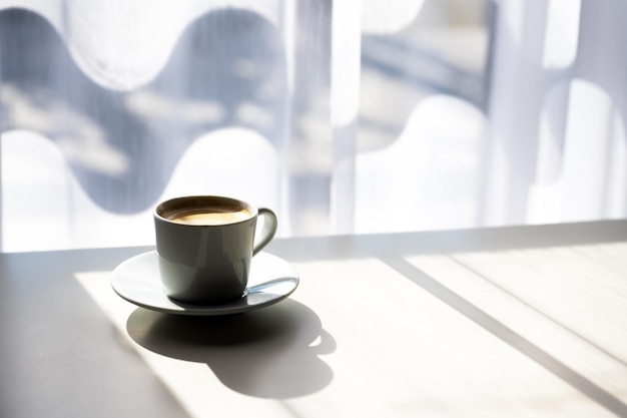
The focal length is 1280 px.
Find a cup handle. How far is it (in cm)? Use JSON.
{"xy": [264, 230], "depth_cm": 101.4}
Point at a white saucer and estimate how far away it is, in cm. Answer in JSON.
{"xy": [153, 297], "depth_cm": 95.7}
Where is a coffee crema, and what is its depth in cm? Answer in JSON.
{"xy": [207, 216], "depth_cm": 98.3}
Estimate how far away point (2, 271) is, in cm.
104.9
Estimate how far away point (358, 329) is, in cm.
95.2
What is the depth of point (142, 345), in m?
0.914
